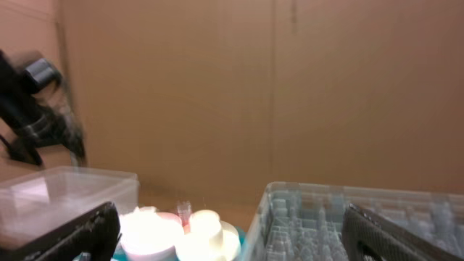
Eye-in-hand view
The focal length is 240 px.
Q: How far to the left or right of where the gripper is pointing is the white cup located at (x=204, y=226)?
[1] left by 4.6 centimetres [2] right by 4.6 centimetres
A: 1
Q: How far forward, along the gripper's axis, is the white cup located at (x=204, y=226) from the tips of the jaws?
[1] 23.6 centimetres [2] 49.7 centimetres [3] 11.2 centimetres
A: 1
